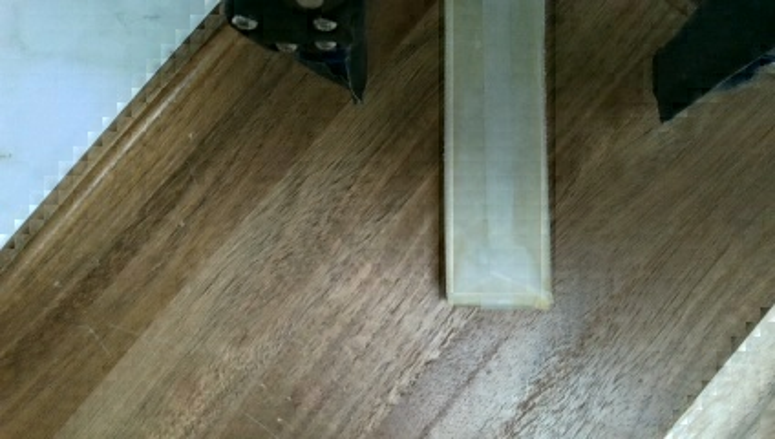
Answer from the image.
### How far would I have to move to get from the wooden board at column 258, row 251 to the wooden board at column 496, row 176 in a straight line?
about 9.1 centimetres

